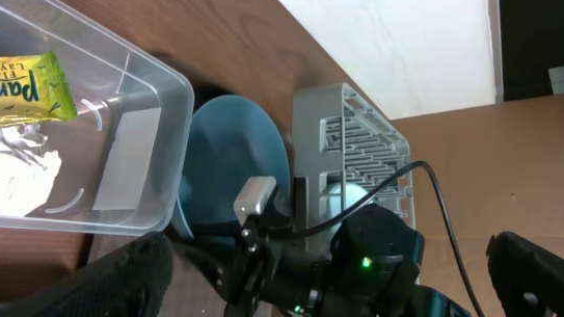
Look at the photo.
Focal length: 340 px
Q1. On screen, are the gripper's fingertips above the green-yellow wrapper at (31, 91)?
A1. no

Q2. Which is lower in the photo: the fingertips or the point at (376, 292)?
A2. the point at (376, 292)

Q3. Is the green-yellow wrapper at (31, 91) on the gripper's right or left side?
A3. left

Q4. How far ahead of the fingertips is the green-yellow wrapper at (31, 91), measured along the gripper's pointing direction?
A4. approximately 14.5 cm

